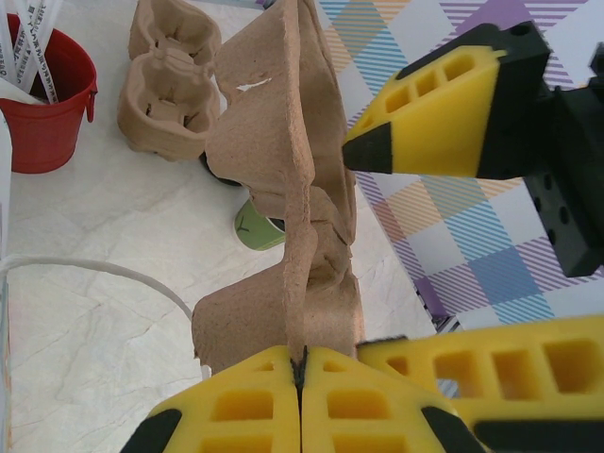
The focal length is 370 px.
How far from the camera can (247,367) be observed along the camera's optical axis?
7.8cm

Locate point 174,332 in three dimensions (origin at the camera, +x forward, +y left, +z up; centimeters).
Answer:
(40.5, 13.4, -11.5)

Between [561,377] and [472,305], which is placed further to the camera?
[472,305]

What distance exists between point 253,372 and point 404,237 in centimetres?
71.0

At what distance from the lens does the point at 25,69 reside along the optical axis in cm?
33.6

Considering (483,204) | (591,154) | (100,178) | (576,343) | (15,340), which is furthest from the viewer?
(483,204)

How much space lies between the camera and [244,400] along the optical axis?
7.0 cm

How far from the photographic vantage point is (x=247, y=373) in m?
0.075

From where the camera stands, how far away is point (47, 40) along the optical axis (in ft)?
1.087

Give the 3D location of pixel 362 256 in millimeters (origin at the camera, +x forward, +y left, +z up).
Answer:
(632, -113, -49)

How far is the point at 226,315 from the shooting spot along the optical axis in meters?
0.138

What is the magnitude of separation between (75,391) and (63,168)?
0.757 feet

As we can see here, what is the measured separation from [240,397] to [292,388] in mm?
10

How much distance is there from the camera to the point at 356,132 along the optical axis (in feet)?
0.485

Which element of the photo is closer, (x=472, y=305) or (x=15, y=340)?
(x=15, y=340)

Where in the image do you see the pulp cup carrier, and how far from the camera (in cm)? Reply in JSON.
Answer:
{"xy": [283, 142], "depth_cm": 11.9}

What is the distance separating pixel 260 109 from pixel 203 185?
38.4 centimetres

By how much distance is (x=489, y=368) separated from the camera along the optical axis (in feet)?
0.274
